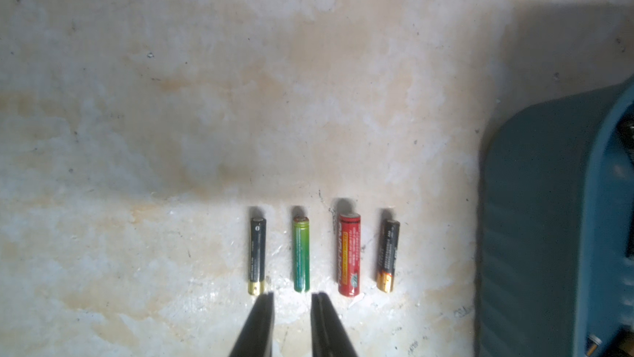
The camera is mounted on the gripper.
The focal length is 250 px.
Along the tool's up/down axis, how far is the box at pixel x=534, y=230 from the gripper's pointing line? 0.3 cm up
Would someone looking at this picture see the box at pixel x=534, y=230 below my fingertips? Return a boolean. false
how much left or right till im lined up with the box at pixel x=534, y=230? 12.1 cm to the right
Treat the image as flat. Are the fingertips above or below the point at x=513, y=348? above
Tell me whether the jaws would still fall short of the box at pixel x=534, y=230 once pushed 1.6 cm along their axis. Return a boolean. true
